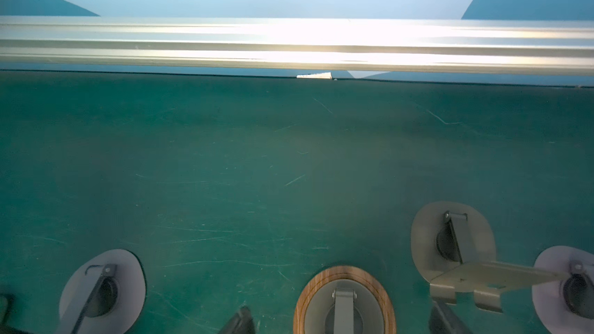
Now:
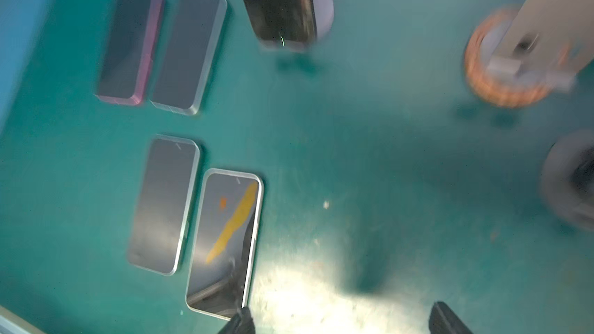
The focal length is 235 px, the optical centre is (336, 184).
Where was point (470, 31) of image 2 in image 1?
[296, 302]
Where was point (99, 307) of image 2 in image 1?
out of view
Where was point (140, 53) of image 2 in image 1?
out of view
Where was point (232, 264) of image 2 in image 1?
out of view
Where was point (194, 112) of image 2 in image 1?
out of view
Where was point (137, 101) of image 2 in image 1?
out of view
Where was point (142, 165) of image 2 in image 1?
out of view
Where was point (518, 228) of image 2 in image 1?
out of view
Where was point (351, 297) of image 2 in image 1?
out of view
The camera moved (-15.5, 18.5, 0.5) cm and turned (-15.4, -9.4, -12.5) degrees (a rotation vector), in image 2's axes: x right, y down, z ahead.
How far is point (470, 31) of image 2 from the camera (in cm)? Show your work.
Match in image 1: (296, 302)
Lens distortion: small, but non-square pixels can throw off triangulation
Depth by eye ≈ 24.5 cm
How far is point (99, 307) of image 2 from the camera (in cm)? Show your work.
Match in image 1: out of view, so can't triangulate
Depth by eye ≈ 28.7 cm
